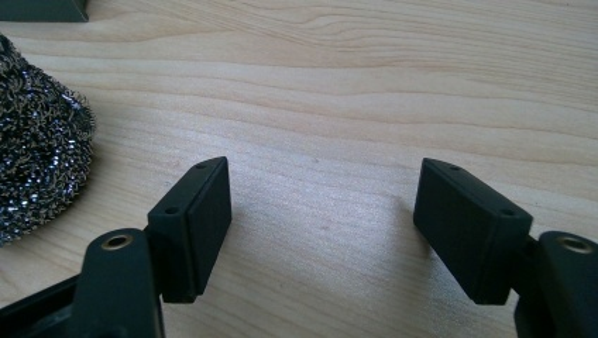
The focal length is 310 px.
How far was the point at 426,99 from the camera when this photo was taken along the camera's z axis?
0.441 ft

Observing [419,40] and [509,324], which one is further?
[419,40]

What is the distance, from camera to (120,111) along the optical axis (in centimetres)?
12.8

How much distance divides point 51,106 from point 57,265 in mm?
51

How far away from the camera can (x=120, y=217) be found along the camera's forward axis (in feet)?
0.35

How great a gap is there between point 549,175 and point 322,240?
0.09 metres

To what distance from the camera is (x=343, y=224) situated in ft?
0.35

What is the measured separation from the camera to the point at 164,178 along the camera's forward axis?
0.11m

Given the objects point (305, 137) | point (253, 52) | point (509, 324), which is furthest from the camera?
point (253, 52)

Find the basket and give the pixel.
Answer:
[43, 7]

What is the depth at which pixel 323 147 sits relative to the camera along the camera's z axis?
0.12 metres

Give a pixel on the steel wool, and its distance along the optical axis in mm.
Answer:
(40, 148), 89 mm

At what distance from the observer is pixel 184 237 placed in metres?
0.06

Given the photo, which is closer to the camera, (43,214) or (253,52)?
(43,214)

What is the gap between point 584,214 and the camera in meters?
0.11

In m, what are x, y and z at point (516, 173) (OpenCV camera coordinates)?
(0.084, 0.002, 0.118)

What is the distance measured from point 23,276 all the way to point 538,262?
0.459ft

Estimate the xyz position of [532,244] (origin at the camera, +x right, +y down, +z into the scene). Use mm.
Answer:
(49, 16, 64)

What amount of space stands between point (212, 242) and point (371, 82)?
0.10 m
